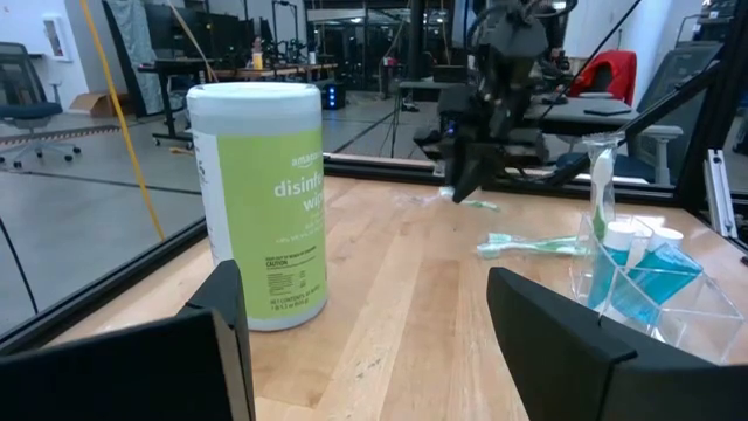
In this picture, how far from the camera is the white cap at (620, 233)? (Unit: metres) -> Its depth is about 0.338 m.
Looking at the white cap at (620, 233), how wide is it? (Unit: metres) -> Maybe 0.024 m.
